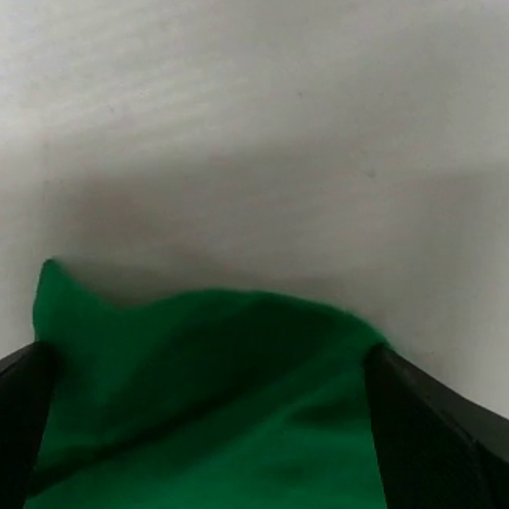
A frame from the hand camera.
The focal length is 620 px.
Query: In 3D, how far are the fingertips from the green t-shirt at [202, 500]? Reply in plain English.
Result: The straight-line distance between the gripper tips and the green t-shirt at [202, 500] is 1.8in.
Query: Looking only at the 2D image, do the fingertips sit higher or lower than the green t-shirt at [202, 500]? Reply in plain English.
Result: In the 2D image, the fingertips appear higher than the green t-shirt at [202, 500].
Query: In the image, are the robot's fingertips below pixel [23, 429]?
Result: No.
